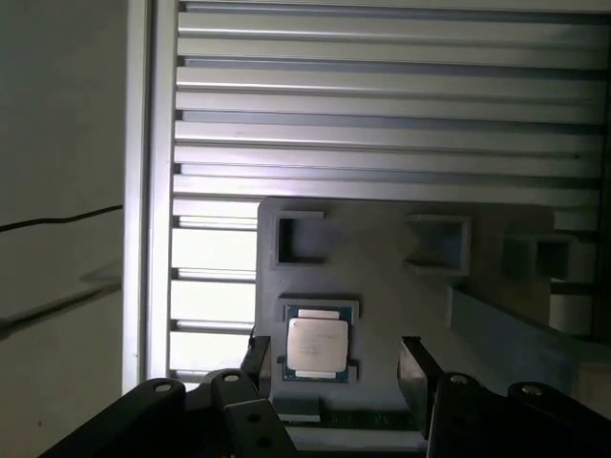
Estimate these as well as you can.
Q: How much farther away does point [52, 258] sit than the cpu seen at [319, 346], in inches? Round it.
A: 34 inches
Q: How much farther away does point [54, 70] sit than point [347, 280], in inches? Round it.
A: 33 inches
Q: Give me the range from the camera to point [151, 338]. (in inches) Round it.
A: 11 inches
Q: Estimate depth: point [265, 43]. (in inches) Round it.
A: 11 inches
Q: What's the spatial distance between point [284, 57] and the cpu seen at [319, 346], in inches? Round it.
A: 8 inches
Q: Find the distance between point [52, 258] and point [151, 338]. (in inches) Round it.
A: 42 inches
